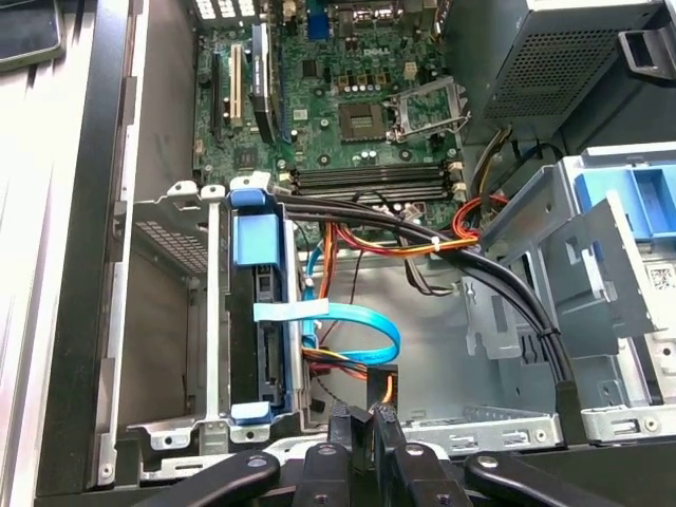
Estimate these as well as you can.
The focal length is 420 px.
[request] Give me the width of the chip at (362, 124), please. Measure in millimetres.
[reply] Roughly 41 millimetres.
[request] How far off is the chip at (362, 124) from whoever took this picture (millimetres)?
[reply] That's 394 millimetres.
